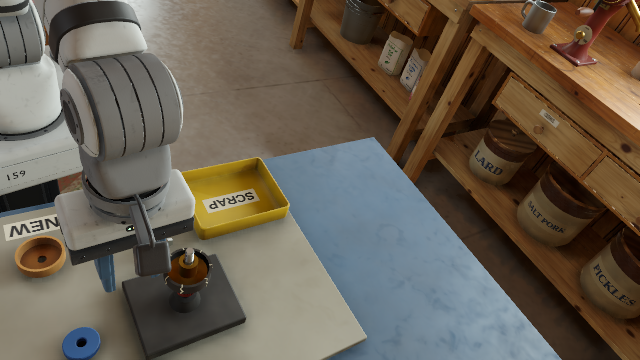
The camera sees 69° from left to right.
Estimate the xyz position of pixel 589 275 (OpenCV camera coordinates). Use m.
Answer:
(0.992, 0.352, 1.726)

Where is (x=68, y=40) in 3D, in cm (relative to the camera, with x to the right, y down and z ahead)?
(-17.1, -9.5, 31.9)

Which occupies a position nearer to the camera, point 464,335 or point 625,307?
point 464,335

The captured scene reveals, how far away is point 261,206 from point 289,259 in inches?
4.22

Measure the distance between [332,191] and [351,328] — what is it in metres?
0.275

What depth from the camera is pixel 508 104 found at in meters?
1.674

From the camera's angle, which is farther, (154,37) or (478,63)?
(154,37)

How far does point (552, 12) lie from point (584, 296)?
3.365 feet

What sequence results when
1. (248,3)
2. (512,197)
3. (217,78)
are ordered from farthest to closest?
(248,3) > (217,78) > (512,197)

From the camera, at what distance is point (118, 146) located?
0.327m

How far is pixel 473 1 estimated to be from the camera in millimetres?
1700

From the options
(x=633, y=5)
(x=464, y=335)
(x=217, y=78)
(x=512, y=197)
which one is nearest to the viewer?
(x=464, y=335)

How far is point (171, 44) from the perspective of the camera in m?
2.581

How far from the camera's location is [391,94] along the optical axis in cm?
237.7

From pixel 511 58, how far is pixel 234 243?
51.92 inches

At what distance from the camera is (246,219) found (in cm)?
71.6

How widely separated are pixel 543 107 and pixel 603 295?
0.713 metres

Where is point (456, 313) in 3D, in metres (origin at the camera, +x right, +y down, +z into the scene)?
(0.216, 0.211, 0.742)

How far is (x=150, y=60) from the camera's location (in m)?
0.339

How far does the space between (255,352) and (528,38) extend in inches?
56.49

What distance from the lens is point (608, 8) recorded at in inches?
55.54

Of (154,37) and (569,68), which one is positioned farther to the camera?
(154,37)

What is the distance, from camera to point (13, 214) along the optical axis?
0.666 m
